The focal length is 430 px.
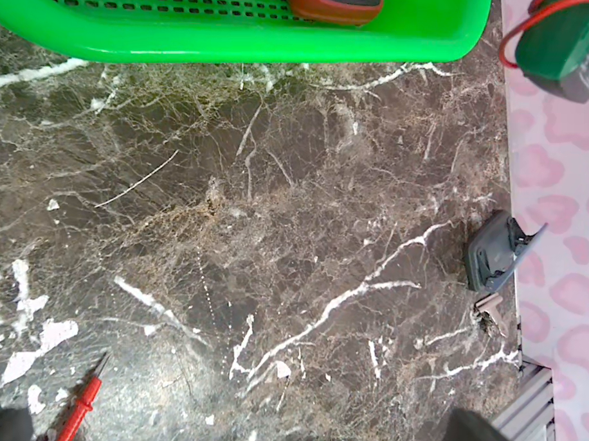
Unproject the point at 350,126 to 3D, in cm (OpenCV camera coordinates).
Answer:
(4.7, -8.1, 39.8)

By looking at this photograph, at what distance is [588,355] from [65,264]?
0.72 m

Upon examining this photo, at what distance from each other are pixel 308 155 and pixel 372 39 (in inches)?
4.80

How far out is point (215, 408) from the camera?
320 millimetres

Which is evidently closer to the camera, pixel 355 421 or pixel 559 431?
pixel 355 421

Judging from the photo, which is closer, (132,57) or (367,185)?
(132,57)

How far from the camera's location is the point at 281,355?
360 millimetres

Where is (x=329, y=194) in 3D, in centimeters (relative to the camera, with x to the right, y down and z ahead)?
(2.7, -2.2, 38.5)

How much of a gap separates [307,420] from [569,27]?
32.2 cm

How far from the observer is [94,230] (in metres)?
0.25

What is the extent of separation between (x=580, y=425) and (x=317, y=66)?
2.148 ft

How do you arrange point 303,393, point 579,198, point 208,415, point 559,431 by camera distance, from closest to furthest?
point 208,415 → point 303,393 → point 579,198 → point 559,431

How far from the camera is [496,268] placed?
0.56 meters

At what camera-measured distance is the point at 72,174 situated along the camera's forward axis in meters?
0.24

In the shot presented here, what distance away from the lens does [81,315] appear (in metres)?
0.25

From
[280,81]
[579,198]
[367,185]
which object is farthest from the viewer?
[579,198]

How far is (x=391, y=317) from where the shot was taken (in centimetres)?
45.4

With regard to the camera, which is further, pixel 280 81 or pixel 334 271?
pixel 334 271

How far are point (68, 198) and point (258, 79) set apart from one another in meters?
0.16

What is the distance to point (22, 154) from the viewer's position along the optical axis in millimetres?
222

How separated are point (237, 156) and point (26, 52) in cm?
15.1

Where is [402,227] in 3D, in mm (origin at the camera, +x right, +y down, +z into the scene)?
(105, 5, 458)

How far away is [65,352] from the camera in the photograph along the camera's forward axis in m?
0.25
